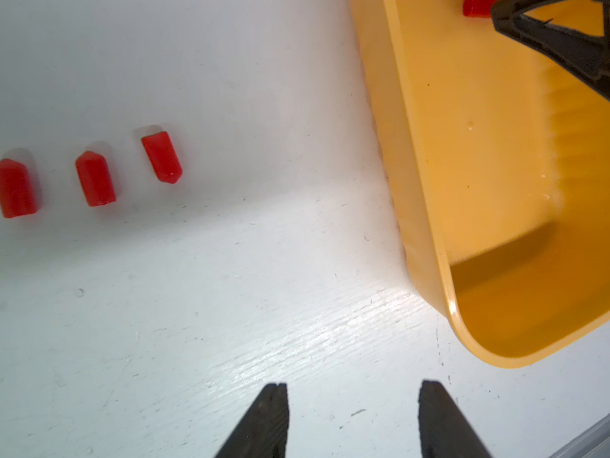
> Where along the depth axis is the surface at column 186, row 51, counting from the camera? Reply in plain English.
Depth: 17.9cm.
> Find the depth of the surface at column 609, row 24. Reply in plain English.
Roughly 10.7cm.
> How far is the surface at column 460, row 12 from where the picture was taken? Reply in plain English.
20.0cm.
